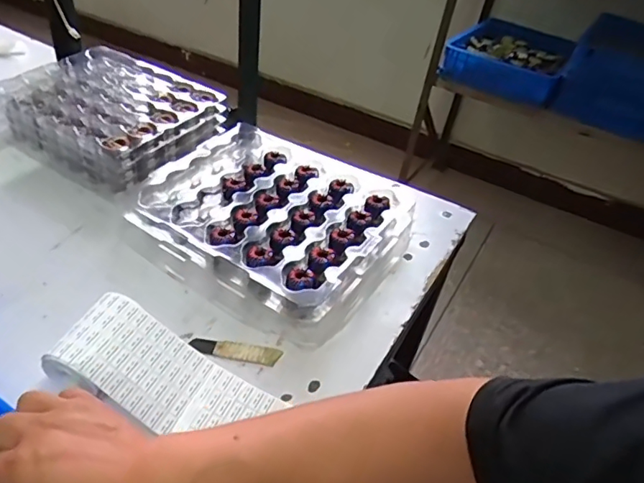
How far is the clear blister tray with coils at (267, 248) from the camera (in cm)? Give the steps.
Edges: (139, 183), (382, 282)
Real size: about 33.6 cm
Size in the image = sqrt((382 - 139)^2 + (282 - 183)^2) = 262 px
Focal length: about 510 px
Depth = focal length * real size / size in the image = 510 * 33.6 / 262 = 65.4 cm
